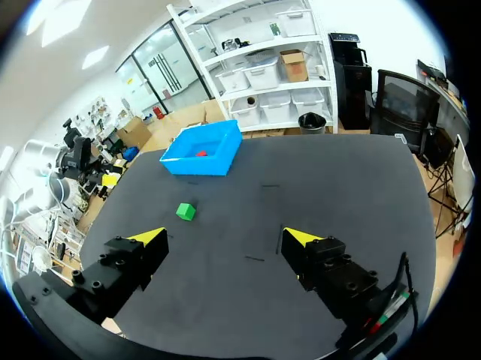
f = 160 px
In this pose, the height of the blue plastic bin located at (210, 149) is 2.7 in.
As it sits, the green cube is 1.1 in tall.
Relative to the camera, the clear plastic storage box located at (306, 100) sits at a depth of 48.1 in.
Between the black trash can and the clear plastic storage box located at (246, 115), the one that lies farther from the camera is the clear plastic storage box.
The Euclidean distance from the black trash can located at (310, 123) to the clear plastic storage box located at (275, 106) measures 14.1 in.
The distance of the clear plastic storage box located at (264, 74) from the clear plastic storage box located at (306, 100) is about 18.0 in.
